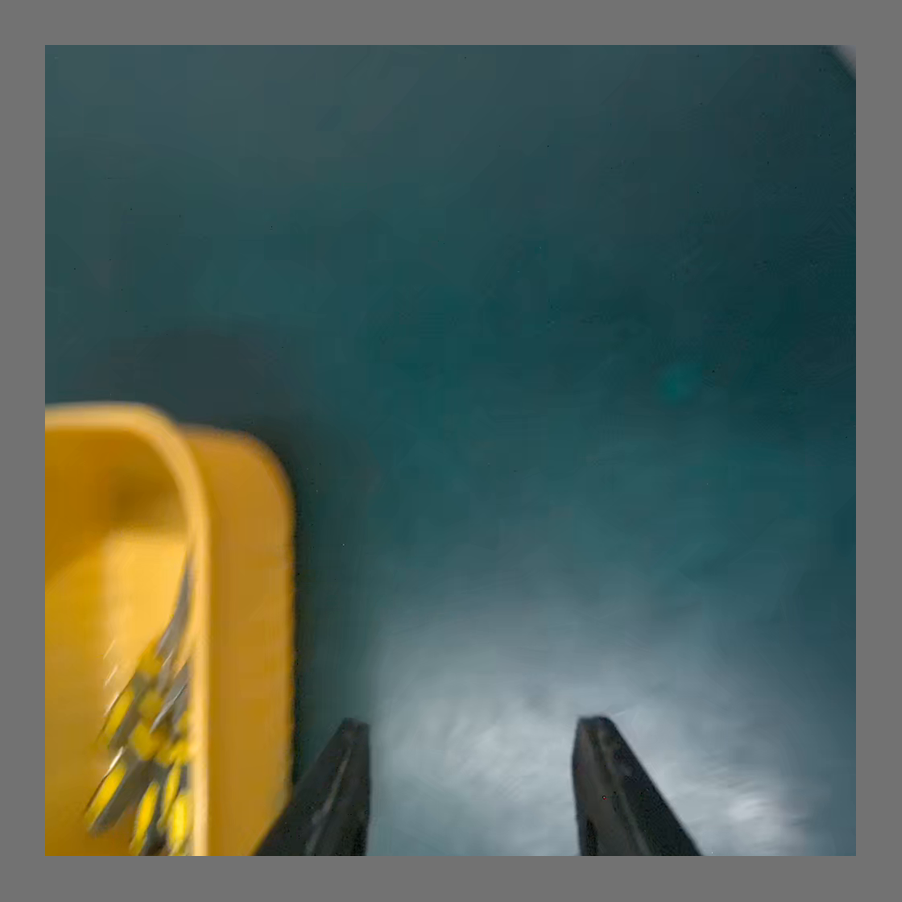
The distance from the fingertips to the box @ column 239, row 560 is 168mm.
